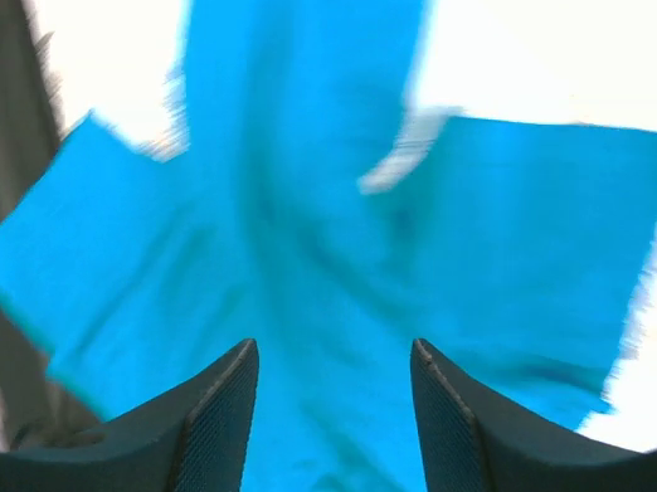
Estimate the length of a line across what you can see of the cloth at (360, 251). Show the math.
Real span ≈ 29.0 cm
Opposite edges: (189, 128), (587, 414)
Apparent span = √((587 − 189)² + (414 − 128)²) = 490 px
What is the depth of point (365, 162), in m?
0.280
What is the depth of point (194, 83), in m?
0.295
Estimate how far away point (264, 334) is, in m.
0.323
